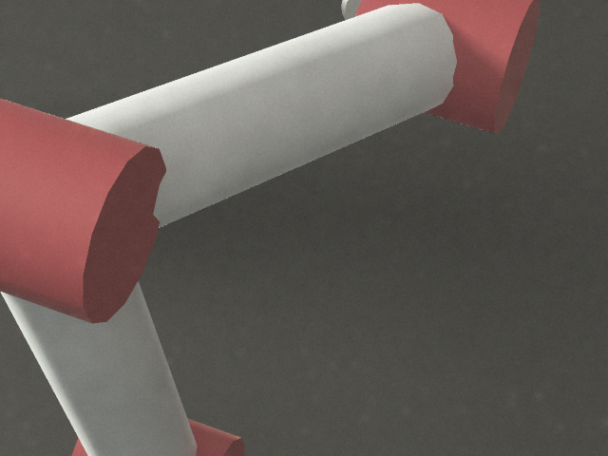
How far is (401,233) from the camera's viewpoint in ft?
2.814

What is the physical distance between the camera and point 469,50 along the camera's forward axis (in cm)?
56.5

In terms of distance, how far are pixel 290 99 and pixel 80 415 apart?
13.5 centimetres

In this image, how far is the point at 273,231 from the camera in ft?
2.816

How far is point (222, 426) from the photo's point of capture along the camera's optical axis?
0.785 metres

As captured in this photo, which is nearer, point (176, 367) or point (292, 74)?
point (292, 74)

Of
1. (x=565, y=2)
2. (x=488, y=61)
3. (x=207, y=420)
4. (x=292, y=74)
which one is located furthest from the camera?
(x=565, y=2)

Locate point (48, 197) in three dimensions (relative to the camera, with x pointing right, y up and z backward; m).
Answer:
(-0.068, 0.008, -0.432)

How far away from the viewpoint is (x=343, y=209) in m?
0.868

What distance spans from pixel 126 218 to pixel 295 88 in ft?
0.287

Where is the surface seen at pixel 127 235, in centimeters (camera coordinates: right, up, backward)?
(-4.9, -0.2, -45.4)

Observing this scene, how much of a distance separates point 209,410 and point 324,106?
0.306 m

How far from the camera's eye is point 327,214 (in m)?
0.866

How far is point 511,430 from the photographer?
78.4 centimetres

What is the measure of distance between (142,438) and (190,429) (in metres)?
0.051

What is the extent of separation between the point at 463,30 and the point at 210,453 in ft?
0.646

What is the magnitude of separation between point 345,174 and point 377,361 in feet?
0.401

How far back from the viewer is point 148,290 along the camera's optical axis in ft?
2.738

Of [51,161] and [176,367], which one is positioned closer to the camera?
[51,161]

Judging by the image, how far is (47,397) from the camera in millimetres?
795

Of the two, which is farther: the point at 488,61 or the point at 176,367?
the point at 176,367

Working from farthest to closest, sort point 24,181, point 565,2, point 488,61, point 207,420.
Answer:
point 565,2, point 207,420, point 488,61, point 24,181

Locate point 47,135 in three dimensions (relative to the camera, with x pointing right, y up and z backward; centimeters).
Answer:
(-7.0, 2.5, -44.2)
